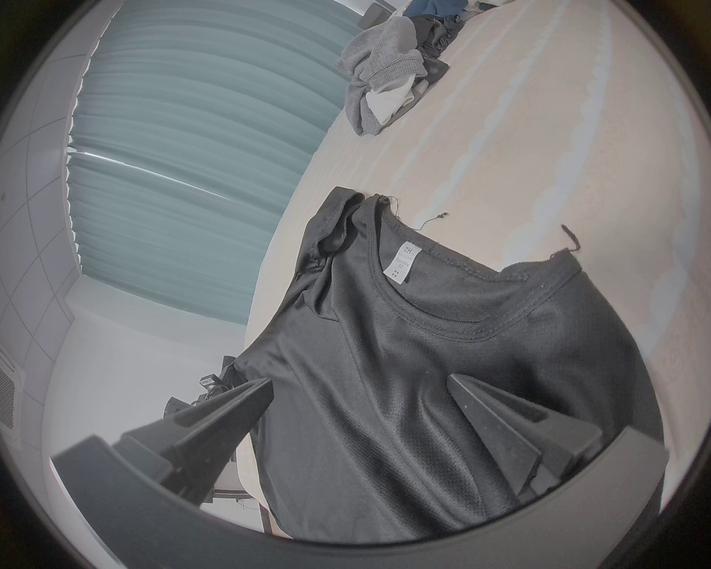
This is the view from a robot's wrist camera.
[request] What's the camera depth reading for pixel (191, 394)?
[reply] About 162 centimeters.
[request] Pixel (494, 165) is how far from pixel (232, 265)?
[reply] About 210 centimeters.
[request] How much distance separates the camera from pixel (313, 366)?
[reply] About 21 centimeters.
[request] I'm trying to tell which is farther from the camera, pixel (494, 165) or pixel (232, 265).
[reply] Pixel (232, 265).
[request] From the camera, how far is pixel (277, 195)?
[reply] About 139 centimeters.
[request] Pixel (191, 394) to pixel (183, 265), how far?
[reply] About 149 centimeters.
[request] What's the depth to pixel (183, 265)?
[reply] About 155 centimeters.
[request] How far away from the viewer does pixel (200, 250) sit?
[reply] About 151 centimeters.
